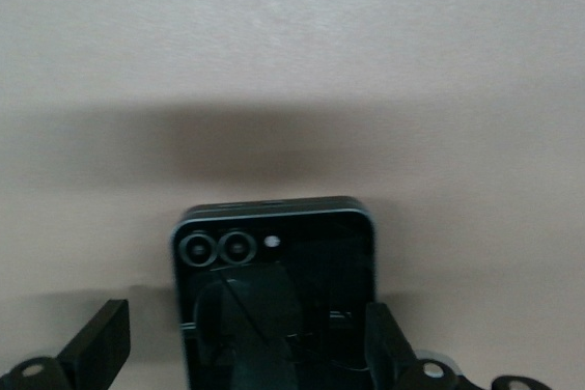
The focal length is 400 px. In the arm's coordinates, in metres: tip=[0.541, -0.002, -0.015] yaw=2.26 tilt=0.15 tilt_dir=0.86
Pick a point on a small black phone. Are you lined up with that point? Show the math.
Small black phone: pixel (276, 295)
Where the gripper would land: (248, 311)
Gap right in the picture: about 0.011 m
Gap up in the picture: about 0.020 m
Picture right, in the arm's axes = (cos(yaw), sin(yaw)) = (cos(2.26), sin(2.26)) = (-0.636, 0.772)
Picture up, in the arm's axes = (-sin(yaw), cos(yaw)) = (-0.772, -0.636)
Move = gap right * picture right + gap up * picture up = 0.011 * (-0.636, 0.772) + 0.020 * (-0.772, -0.636) = (-0.022, -0.004) m
New position = tip + move = (0.541, -0.002) + (-0.022, -0.004) = (0.519, -0.006) m
Length of the move = sqrt((-0.022)^2 + (-0.004)^2) = 0.022 m
Lined up (within 0.02 m)? 0.022 >= 0.02, so no
